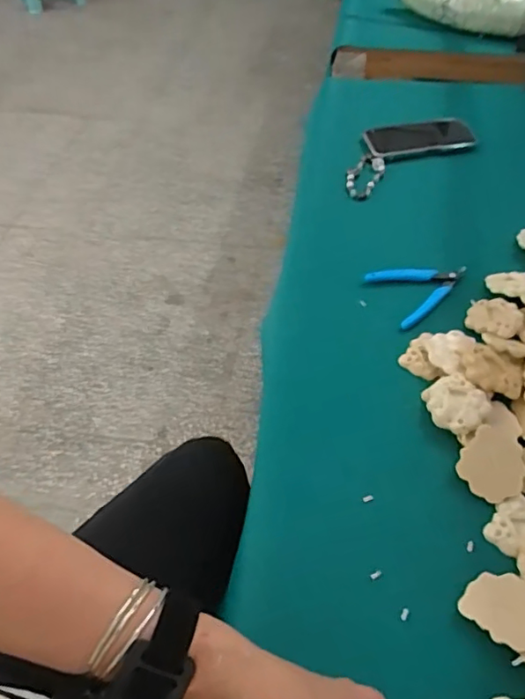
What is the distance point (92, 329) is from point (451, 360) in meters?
1.251

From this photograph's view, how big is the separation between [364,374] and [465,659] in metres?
0.283

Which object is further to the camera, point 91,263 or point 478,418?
point 91,263

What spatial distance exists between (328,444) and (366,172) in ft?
1.498

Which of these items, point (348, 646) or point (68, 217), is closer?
point (348, 646)

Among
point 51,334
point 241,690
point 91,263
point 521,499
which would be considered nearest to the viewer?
point 241,690

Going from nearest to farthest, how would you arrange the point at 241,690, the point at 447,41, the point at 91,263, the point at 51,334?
1. the point at 241,690
2. the point at 447,41
3. the point at 51,334
4. the point at 91,263

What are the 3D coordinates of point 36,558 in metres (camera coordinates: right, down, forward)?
(-0.120, 0.111, 0.298)

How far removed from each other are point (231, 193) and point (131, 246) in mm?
421

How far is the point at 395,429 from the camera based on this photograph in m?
0.565

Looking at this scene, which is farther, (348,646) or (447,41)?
(447,41)

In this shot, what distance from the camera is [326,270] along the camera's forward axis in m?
0.702

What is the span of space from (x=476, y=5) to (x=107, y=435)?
49.22 inches

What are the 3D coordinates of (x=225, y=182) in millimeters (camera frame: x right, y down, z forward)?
(-139, -618, 2074)

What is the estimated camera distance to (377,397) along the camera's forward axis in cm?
59.3

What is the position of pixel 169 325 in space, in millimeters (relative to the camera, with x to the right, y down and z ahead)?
(-270, -70, 1630)

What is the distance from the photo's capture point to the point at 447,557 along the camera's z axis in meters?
0.477

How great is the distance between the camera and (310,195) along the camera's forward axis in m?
0.815

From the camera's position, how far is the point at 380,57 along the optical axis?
3.681 feet

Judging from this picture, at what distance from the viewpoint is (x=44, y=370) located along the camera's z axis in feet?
5.045

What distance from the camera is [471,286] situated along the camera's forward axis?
0.676 m

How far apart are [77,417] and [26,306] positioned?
0.470 meters

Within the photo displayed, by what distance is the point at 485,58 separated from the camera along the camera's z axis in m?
1.083
